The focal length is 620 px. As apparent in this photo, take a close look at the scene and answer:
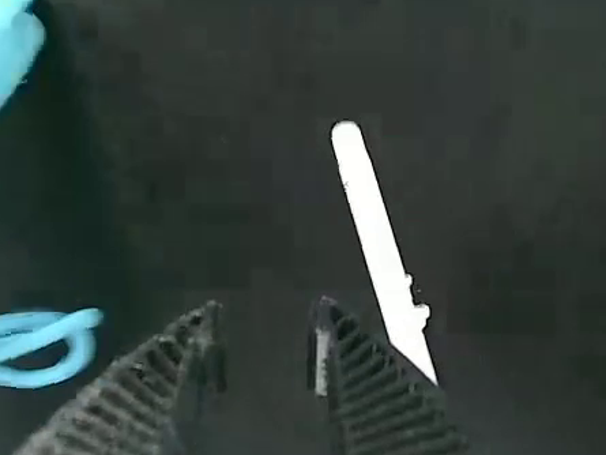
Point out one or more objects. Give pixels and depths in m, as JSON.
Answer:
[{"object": "white pen", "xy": [375, 240], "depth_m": 0.247}]

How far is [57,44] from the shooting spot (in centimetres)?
24.5

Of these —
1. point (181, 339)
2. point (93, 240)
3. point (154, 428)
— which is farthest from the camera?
point (93, 240)

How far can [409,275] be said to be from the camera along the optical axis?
247 mm

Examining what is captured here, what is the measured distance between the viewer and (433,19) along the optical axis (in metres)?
0.260

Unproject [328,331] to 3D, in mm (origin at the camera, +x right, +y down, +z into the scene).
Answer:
(5, 22, 129)

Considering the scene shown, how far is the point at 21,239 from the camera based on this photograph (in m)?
0.238

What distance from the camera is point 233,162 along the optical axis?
0.814ft

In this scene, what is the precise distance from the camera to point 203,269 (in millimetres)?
243

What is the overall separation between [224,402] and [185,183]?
0.289 feet

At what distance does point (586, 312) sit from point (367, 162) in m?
0.107

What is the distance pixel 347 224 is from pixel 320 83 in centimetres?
5.8

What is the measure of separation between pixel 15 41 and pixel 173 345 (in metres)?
0.160

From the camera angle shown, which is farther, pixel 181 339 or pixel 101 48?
pixel 101 48

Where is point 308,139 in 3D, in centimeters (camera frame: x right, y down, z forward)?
(0.2, -3.6, 25.2)

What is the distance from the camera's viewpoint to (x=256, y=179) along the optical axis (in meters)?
0.248

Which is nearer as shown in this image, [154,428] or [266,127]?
[154,428]

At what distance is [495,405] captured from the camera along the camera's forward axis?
0.251 meters
